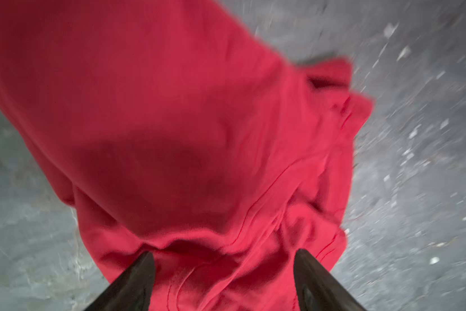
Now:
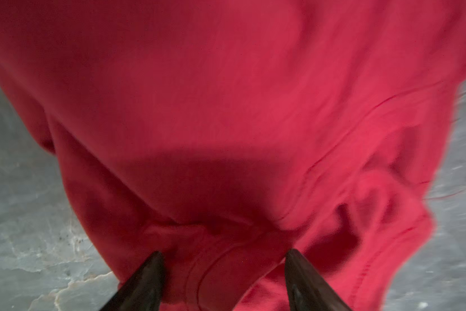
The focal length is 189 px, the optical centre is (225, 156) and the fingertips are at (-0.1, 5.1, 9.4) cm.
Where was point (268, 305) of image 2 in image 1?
[231, 310]
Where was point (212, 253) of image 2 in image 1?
[185, 270]
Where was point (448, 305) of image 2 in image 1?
[374, 302]
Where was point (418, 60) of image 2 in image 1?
[308, 140]
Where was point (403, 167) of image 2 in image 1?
[322, 200]
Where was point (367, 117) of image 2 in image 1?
[283, 174]
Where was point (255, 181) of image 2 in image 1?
[214, 220]
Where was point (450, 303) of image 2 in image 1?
[375, 301]
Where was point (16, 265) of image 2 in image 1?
[30, 294]
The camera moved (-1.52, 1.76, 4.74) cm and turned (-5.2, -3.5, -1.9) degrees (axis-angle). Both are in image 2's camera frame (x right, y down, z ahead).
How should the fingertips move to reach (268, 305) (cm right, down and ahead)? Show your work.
Match in image 1: (231, 310)
Lens distortion: small
With the camera's turn undone = (231, 310) rotated by (5.2, 3.5, 1.9) degrees = (237, 284)
Shift in x = 237 − 268 = -31 px
Pixels from centre = 237 − 225 = 12 px
Depth = (focal length × move right − pixels from centre × move ahead) / shift = (189 × (-1.52) − 12 × 4.74) / (-31) = (-287.28 − 56.88) / (-31) = -344.16 / (-31) = 11.1 cm
Right of the camera ≈ 2.6 cm
Down from the camera ≈ 8.2 cm
Offset = (right, down, depth) − fingertips = (2.6, 8.2, 11.1) − (-0.1, 5.1, 9.4) = (2.7, 3.1, 1.7) cm
Between the fingers? no
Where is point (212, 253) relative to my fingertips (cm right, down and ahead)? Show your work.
Match in image 1: (185, 270)
Lens distortion: small, but non-square pixels can throw off triangulation
Depth ≈ 8.5 cm
Right of the camera ≈ -0.6 cm
Down from the camera ≈ 4.0 cm
Offset = (right, down, depth) − fingertips = (-0.6, 4.0, 8.5) − (-0.1, 5.1, 9.4) = (-0.5, -1.1, -0.9) cm
Between the fingers? maybe
